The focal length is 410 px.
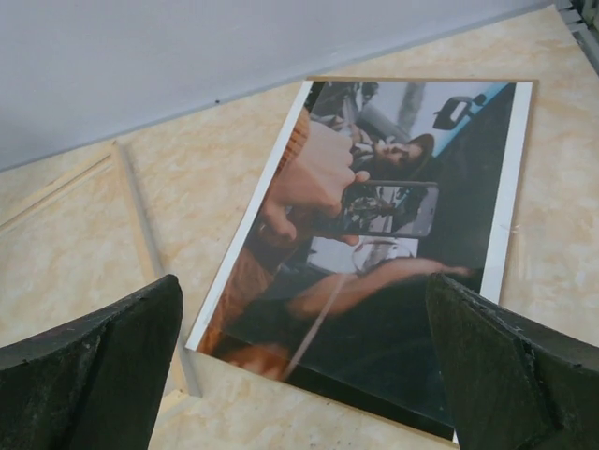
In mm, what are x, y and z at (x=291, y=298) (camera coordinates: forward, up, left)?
(431, -78, 8)

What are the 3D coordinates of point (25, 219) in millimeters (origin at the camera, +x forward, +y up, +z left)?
(662, 8, 440)

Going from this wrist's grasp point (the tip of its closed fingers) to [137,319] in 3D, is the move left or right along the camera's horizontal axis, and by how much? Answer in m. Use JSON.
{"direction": "left", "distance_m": 0.045}

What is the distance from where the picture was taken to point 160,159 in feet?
2.041

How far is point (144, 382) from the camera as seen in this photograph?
0.115 m

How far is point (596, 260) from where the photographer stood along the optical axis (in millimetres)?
351

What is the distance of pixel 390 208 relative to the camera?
44.4 centimetres

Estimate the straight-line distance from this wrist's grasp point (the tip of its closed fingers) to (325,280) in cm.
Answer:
28.3

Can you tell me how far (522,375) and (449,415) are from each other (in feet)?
0.953

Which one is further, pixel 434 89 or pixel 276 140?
pixel 276 140

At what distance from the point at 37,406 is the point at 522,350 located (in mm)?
92

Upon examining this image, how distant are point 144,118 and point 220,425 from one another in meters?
0.509

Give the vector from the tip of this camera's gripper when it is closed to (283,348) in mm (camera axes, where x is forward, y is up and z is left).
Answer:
(259, -103, 18)

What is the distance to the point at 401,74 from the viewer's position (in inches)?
21.30

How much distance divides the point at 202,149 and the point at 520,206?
0.428 meters

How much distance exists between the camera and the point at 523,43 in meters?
0.497

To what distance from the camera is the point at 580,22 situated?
1.623 ft

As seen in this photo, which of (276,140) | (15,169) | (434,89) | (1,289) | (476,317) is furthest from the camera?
(15,169)

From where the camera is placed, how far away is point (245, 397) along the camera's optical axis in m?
0.401

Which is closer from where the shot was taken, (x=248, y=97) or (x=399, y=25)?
(x=399, y=25)

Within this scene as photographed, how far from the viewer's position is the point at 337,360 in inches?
15.09

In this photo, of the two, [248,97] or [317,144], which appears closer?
[317,144]

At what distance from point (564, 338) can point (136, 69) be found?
2.164 ft

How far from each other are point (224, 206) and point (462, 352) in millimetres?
449

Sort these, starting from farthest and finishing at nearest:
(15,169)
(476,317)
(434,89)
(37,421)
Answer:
1. (15,169)
2. (434,89)
3. (476,317)
4. (37,421)

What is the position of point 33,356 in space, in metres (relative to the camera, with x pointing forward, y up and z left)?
(0.077, -0.025, 0.050)

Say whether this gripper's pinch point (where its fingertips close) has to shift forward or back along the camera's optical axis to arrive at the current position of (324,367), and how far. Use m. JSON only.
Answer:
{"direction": "forward", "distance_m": 0.235}
